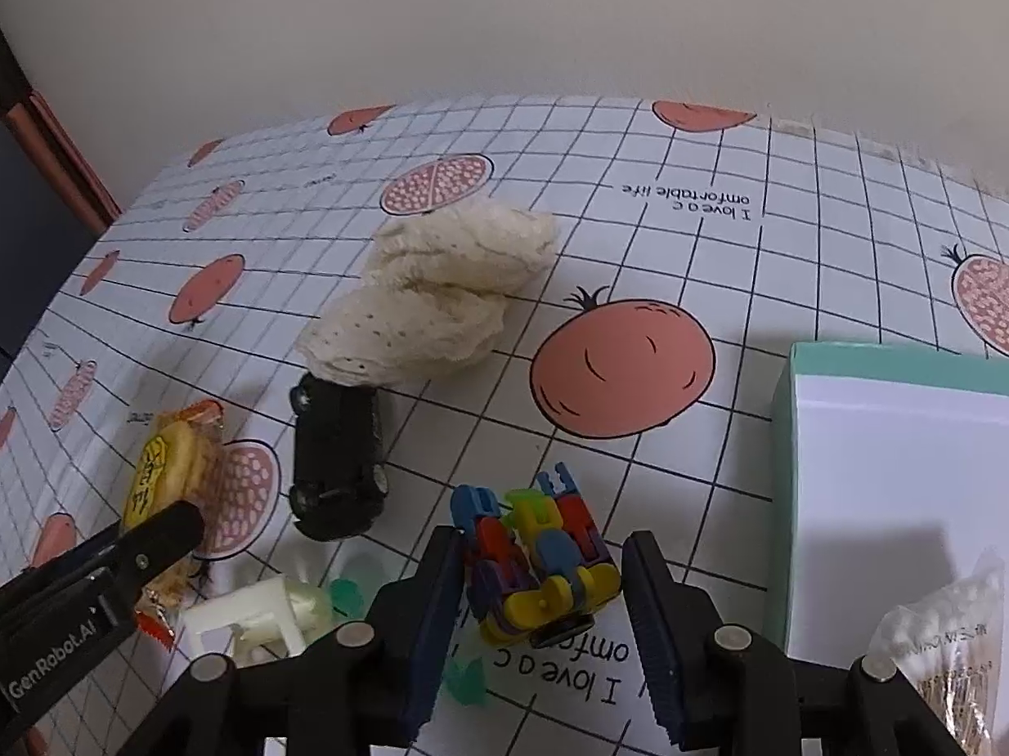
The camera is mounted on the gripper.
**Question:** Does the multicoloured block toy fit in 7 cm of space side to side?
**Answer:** Yes

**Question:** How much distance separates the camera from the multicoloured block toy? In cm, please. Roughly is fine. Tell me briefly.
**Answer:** Close to 11 cm.

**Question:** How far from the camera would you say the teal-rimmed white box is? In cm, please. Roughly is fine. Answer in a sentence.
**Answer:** The depth is 14 cm.

